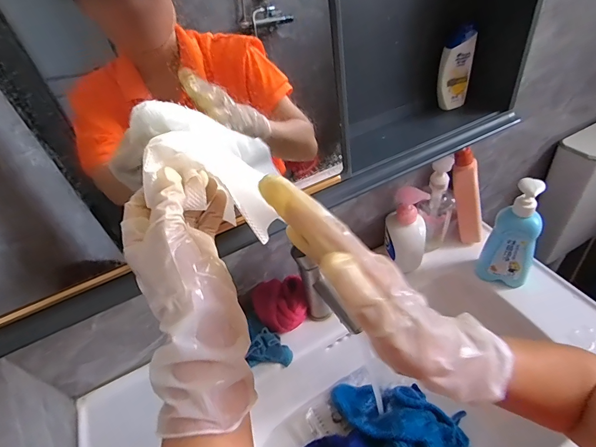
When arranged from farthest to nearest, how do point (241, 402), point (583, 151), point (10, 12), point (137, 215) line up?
point (10, 12), point (583, 151), point (137, 215), point (241, 402)

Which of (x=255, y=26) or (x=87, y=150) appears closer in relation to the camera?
(x=87, y=150)

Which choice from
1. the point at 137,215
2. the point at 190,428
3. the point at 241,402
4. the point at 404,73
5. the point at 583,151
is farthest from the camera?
the point at 583,151

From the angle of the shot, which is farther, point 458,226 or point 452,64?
point 458,226

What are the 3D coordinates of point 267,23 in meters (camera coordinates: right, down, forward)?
(-0.136, -0.929, 1.617)

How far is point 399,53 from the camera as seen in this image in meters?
0.463

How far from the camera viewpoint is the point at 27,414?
1.537 feet

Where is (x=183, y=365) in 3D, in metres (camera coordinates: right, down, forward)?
(-0.073, 0.092, 0.231)

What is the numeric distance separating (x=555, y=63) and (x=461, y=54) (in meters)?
0.312

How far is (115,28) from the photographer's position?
0.576m

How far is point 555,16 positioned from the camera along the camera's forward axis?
0.561 metres

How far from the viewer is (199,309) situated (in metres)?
0.241

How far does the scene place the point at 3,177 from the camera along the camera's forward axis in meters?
0.676

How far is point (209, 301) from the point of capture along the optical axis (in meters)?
0.249

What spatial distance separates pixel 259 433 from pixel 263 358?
5.53 inches

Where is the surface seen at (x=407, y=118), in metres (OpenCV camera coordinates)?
(0.171, -0.163, 0.520)

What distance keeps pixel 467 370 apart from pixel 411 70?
420 mm

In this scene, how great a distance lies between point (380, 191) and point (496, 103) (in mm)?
235

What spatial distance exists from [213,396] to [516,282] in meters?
0.554

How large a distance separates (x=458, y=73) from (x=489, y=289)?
1.223ft

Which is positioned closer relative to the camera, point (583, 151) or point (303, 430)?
point (303, 430)

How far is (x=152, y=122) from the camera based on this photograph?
329 mm

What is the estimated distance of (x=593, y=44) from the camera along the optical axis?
0.639 meters
